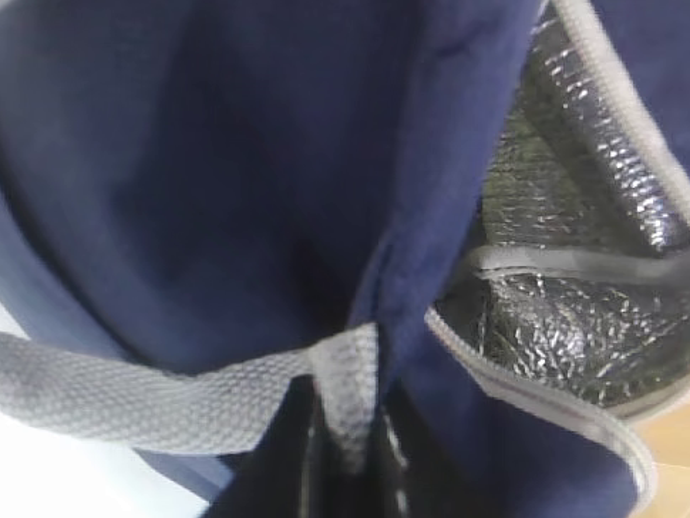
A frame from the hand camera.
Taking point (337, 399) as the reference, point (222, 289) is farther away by 4 centimetres.
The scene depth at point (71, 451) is 27 centimetres.
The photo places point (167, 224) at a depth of 14 centimetres.
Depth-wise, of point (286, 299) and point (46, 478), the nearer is point (286, 299).
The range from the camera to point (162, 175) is 14 centimetres.
